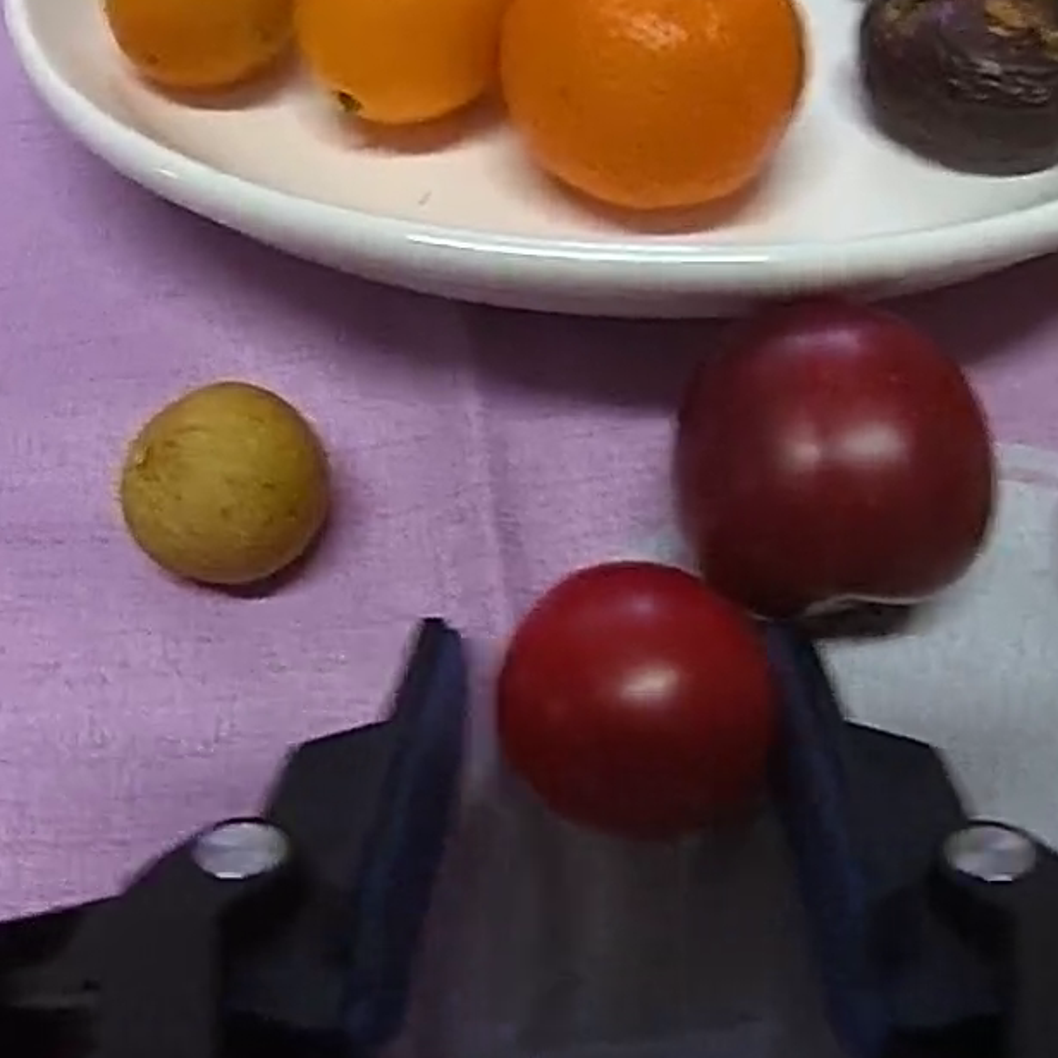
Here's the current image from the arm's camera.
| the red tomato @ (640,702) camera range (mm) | 102 |
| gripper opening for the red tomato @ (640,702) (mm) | 29 |
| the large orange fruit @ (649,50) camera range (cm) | 13.7 |
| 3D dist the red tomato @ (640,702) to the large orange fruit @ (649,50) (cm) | 8.4 |
